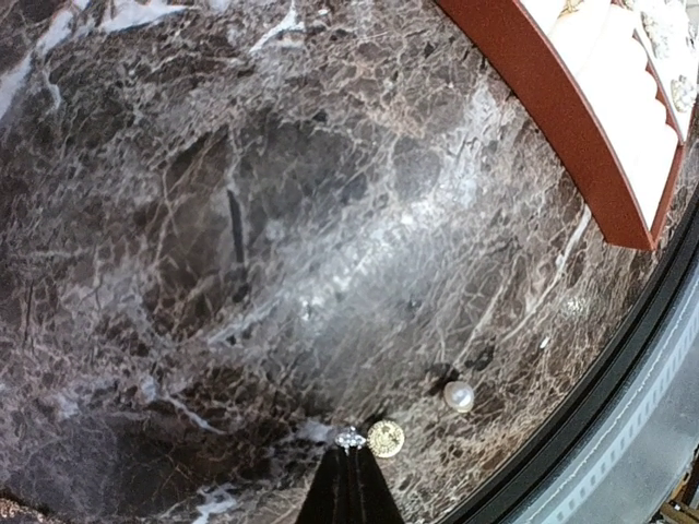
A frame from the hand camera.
Which of these is closer to the viewer: the surface at [122, 399] or the surface at [448, 376]?
the surface at [122, 399]
How far is the surface at [592, 73] away from the surface at [448, 376]?
around 4.3 inches
Give me the range from the camera to the surface at [551, 174].
around 4.6 inches
Estimate depth: the surface at [525, 467].
around 5.8 inches
